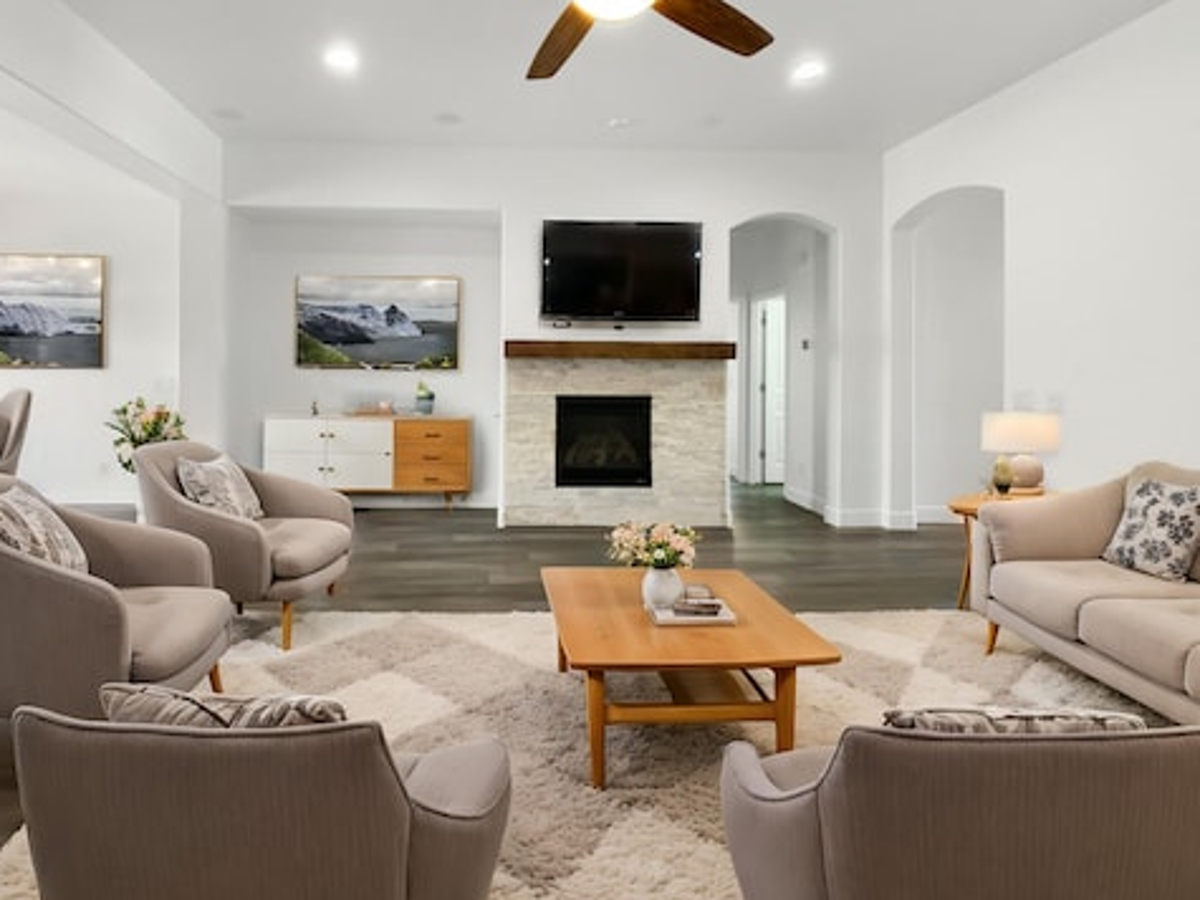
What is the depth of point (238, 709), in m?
1.312
